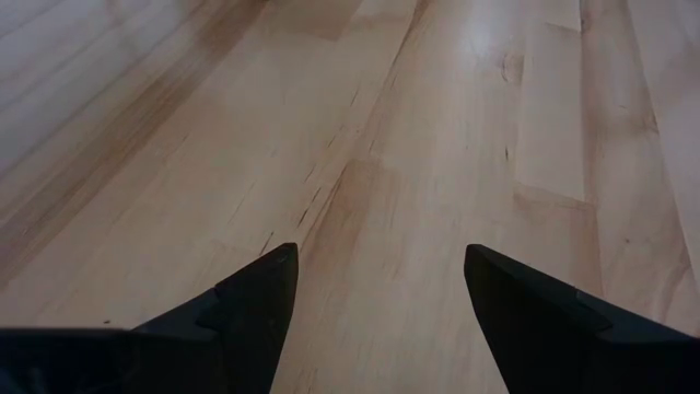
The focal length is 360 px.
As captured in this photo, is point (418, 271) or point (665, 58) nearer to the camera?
point (418, 271)

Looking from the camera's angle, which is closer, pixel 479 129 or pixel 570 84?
pixel 479 129

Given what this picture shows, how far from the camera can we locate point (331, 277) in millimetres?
162

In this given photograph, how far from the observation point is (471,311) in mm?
157

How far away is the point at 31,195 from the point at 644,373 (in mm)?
238

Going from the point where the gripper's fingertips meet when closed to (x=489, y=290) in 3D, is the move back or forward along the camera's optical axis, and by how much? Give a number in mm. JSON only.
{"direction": "back", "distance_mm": 19}

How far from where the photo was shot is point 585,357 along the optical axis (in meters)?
0.06

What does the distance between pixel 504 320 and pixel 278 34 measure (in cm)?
25.3

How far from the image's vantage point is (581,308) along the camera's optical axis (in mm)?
66

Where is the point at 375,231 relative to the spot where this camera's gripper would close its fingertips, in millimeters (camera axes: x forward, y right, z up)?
(67, 1, 4)

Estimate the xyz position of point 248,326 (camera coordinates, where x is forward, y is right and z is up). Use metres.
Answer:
(0.069, -0.020, -0.025)

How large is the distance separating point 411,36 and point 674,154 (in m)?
0.19

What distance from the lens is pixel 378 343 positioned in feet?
0.48

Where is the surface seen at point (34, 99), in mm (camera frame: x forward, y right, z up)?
(210, -190, 61)

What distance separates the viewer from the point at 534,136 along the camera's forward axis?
0.22 metres

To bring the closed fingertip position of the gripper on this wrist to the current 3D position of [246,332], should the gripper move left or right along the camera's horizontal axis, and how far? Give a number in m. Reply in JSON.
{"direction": "left", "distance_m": 0.030}

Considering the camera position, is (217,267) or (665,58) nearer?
(217,267)

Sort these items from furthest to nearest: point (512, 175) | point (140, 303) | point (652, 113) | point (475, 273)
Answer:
1. point (652, 113)
2. point (512, 175)
3. point (140, 303)
4. point (475, 273)

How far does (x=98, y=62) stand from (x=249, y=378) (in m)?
0.25

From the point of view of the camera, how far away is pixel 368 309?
0.15 metres

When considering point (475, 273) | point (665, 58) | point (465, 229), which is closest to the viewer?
point (475, 273)

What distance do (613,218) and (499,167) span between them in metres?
0.07

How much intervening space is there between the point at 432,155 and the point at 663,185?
138 mm

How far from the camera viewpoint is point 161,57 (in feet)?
0.79

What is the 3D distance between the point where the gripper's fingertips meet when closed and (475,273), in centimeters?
2.6

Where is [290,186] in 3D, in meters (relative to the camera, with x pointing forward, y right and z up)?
(0.188, -0.033, 0.007)

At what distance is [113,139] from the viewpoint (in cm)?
19.7
